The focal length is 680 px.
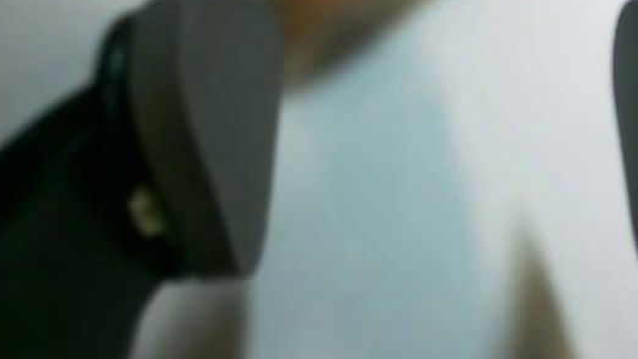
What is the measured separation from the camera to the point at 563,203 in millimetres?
146

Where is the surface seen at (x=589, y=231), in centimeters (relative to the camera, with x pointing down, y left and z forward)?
(1.2, -5.9, 14.2)

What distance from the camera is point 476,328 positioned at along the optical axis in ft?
0.489

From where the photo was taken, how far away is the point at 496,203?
0.152 m

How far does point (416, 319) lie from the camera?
155mm

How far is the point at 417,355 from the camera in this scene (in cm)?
15.3

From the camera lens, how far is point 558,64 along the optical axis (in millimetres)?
150

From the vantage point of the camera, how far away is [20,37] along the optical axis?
197mm

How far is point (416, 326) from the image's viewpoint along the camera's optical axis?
154 mm

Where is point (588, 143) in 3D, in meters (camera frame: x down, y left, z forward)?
(-0.008, -0.061, 0.145)

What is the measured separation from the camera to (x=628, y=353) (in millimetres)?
136

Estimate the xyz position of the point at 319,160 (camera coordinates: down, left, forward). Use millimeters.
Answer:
(-5, -1, 170)
